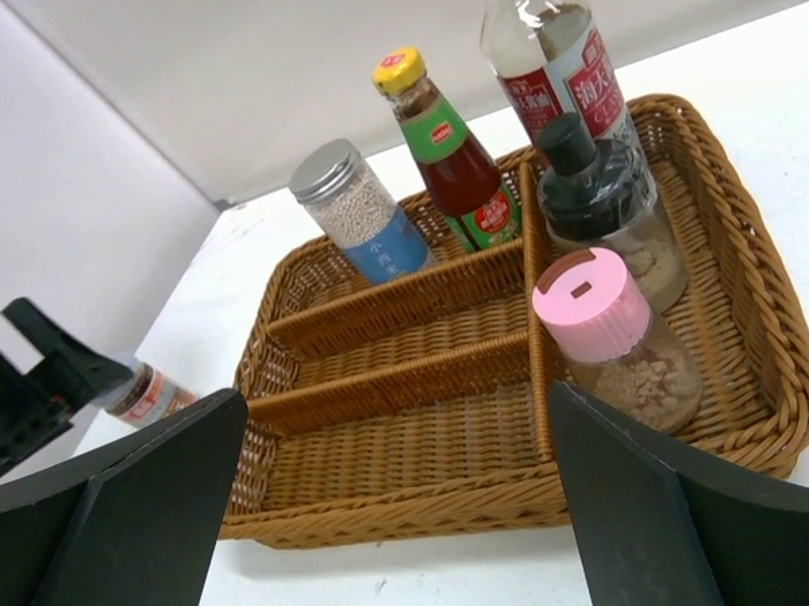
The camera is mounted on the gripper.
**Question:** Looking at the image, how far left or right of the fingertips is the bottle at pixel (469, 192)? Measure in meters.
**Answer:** 0.045 meters to the right.

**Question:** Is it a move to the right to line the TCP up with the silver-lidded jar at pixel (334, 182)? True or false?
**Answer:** False.

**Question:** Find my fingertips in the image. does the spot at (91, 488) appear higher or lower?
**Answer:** Lower.

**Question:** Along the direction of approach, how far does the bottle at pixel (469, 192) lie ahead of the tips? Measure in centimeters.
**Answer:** 22.4 centimeters.

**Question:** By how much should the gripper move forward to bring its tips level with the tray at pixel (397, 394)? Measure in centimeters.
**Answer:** 13.4 centimeters.

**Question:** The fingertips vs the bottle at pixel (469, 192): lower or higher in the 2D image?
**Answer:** Lower.

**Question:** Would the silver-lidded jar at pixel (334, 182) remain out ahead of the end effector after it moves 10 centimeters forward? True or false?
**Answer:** True.

